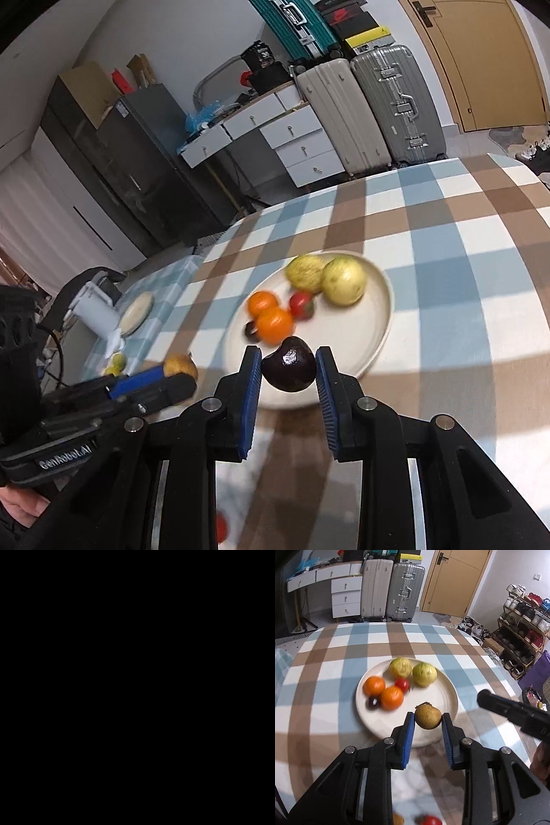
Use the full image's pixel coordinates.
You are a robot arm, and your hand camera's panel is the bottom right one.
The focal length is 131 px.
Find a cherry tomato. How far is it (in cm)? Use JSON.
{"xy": [402, 684], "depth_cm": 24.6}
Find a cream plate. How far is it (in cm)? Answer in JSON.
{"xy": [444, 696], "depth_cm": 28.3}
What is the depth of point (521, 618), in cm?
109.4
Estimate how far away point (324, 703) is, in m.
0.198
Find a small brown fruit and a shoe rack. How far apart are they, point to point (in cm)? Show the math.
Small brown fruit: pixel (428, 718), depth ≈ 11.5 cm
Shoe rack: pixel (526, 620), depth ≈ 98.1 cm
Difference in the image plane ≈ 128.2 cm
Depth difference = 98.1 − 11.5 = 86.6 cm
Total distance = √(difference in the image plane² + depth difference²) = √(128.2² + 86.6²) = 154.7 cm
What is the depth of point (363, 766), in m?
0.065
